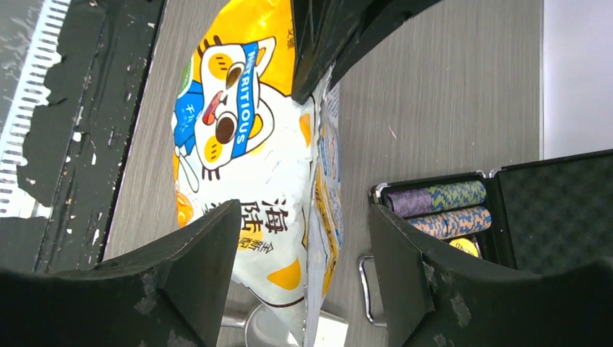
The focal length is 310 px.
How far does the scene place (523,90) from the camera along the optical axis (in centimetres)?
62.1

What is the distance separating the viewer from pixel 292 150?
21.7 cm

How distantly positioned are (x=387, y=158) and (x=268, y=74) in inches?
12.53

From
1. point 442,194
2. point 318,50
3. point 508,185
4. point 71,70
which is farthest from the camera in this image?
point 508,185

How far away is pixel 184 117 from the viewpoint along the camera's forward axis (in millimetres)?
284

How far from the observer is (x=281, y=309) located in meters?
0.202

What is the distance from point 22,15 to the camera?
380 mm

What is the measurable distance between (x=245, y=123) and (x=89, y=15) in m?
0.331

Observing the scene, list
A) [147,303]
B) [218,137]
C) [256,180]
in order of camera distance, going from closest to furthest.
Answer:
[147,303] < [256,180] < [218,137]

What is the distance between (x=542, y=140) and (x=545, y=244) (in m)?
0.250

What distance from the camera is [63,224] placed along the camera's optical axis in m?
0.365

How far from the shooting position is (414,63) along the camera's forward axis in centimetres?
55.0

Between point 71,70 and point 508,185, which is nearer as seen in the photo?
point 71,70

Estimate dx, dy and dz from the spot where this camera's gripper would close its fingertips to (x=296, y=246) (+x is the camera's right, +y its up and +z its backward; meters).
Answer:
(-0.005, -0.031, -0.057)

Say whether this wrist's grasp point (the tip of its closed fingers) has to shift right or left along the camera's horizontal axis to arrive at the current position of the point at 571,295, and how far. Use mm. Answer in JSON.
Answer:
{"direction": "right", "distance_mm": 37}

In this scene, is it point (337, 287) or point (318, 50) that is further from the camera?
point (337, 287)

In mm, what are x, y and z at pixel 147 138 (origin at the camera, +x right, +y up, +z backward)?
(-209, 47, -406)

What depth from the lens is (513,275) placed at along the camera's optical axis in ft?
0.212

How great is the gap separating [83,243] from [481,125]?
2.122 ft

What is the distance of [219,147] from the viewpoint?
25.3cm

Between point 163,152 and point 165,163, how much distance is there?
0.015 metres

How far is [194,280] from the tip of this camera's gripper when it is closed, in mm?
66

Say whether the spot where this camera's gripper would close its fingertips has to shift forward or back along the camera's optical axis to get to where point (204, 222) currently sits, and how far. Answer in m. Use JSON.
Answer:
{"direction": "back", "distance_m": 0.034}

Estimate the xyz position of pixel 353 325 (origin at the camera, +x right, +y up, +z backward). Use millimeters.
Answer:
(66, -220, -454)

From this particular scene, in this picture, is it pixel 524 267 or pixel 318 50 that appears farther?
pixel 524 267

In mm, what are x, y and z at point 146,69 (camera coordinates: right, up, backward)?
(-218, 142, -418)

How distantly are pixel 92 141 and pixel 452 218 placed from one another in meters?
0.509
